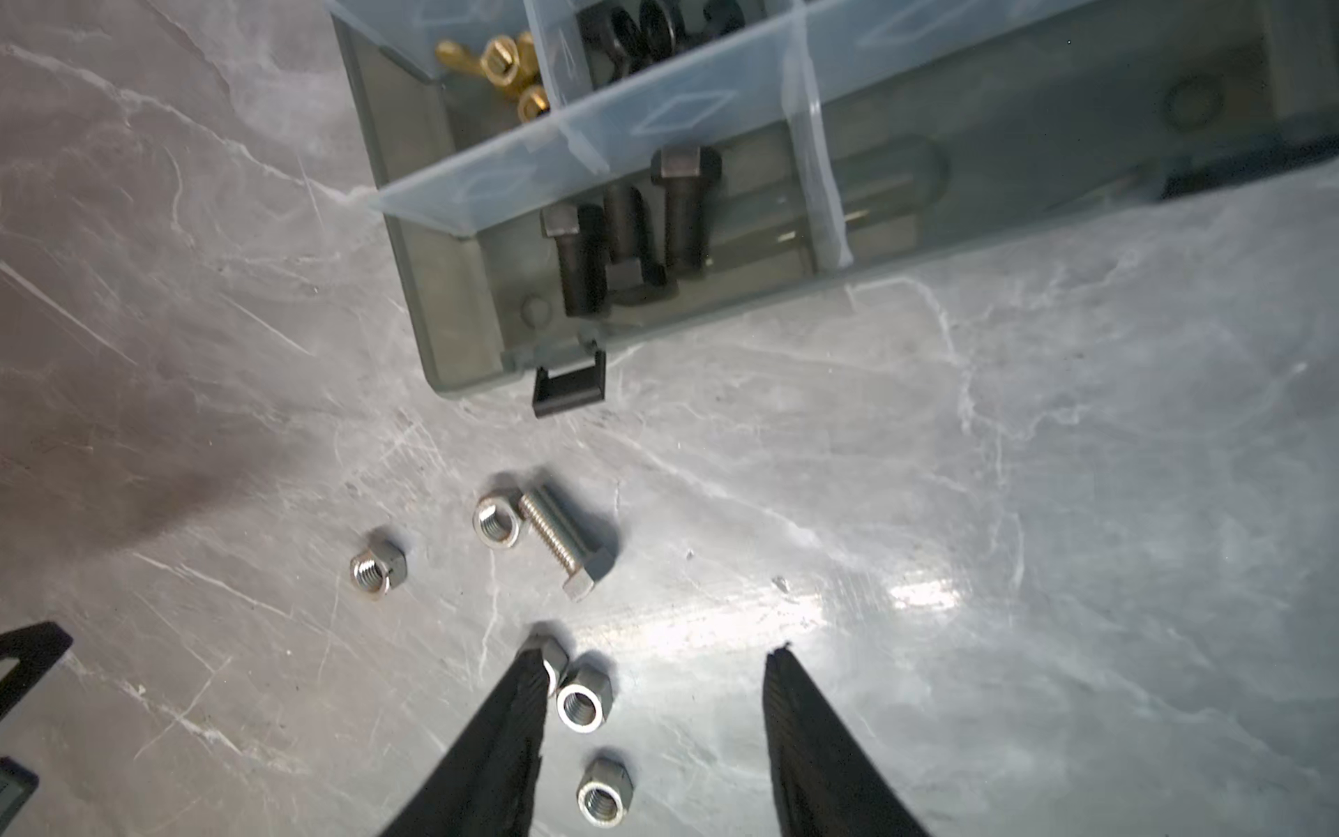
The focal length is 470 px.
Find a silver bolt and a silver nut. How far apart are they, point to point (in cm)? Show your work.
Silver bolt: pixel (555, 530), depth: about 21.1 cm
Silver nut: pixel (607, 786), depth: about 22.5 cm
Difference across the image: about 12.0 cm
Depth difference = 22.5 - 21.1 = 1.4 cm
Distance = sqrt(difference across the image^2 + depth difference^2) = sqrt(12.0^2 + 1.4^2) = 12.1 cm
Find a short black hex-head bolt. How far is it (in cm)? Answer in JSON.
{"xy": [685, 167], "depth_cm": 16.9}
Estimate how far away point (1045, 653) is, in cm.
18.4
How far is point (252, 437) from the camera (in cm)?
26.5
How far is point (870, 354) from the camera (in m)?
0.186
